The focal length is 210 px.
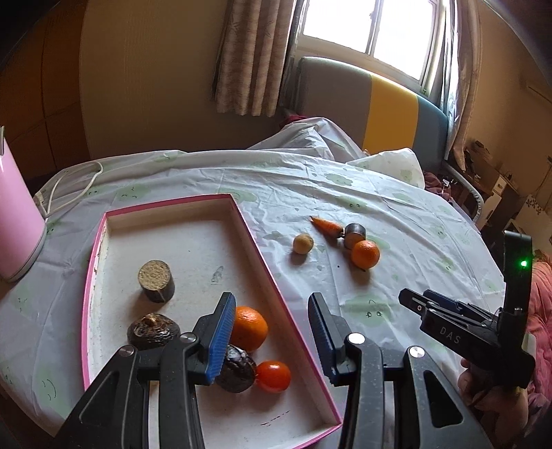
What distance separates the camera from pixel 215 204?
289 mm

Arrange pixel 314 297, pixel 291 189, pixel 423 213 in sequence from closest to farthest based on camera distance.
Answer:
pixel 314 297
pixel 291 189
pixel 423 213

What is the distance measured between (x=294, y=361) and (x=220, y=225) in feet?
0.640

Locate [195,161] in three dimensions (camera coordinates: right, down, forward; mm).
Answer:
(-151, -161, 386)

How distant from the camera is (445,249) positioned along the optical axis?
1.115ft

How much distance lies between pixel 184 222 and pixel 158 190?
0.107 m

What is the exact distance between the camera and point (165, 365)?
0.191 ft

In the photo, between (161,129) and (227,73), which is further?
(161,129)

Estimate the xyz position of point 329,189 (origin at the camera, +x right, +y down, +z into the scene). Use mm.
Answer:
(115, -102, 397)

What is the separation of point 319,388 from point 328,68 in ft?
3.898

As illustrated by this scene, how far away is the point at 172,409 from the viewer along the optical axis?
41 mm

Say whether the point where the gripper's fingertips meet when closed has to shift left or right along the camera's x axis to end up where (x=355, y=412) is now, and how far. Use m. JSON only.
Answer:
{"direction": "right", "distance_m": 0.024}

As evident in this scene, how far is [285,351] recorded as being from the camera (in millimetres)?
178

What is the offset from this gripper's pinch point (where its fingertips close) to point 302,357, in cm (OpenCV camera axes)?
(2.7, 6.4, 2.9)

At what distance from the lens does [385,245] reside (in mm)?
315

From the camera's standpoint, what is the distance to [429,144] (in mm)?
1017

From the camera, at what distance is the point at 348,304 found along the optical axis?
227 millimetres

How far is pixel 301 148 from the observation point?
652 millimetres

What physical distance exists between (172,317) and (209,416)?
0.327 feet

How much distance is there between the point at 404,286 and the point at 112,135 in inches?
67.39

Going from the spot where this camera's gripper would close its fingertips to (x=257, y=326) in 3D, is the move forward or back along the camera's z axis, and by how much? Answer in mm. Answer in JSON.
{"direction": "forward", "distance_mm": 27}

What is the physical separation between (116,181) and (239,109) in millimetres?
786

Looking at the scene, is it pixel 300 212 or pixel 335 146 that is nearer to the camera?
pixel 300 212

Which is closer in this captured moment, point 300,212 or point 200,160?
point 300,212

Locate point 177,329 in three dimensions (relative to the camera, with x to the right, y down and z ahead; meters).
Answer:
(-0.080, 0.076, 0.159)

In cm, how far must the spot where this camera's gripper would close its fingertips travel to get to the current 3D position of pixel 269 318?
8.1

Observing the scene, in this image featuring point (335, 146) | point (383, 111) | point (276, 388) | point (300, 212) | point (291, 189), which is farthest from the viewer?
point (383, 111)
